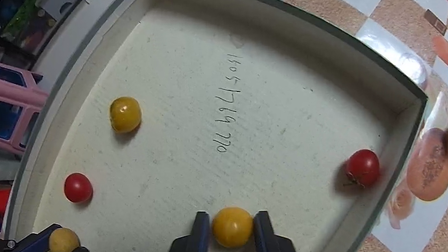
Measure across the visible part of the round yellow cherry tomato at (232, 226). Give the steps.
Actual size ≈ 2.2 cm
Edge pixels: (232, 206), (232, 248)
Size in pixels = 248 − 206 = 42 px
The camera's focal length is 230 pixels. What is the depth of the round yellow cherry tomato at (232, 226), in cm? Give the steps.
Depth = focal length × actual size / size in pixels = 230 × 2.2 / 42 = 12.0 cm
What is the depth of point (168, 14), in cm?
15.2
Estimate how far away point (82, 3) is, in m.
0.904
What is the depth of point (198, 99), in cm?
13.9
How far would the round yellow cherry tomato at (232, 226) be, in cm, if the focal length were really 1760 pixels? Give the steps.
Depth = focal length × actual size / size in pixels = 1760 × 2.2 / 42 = 92.2 cm
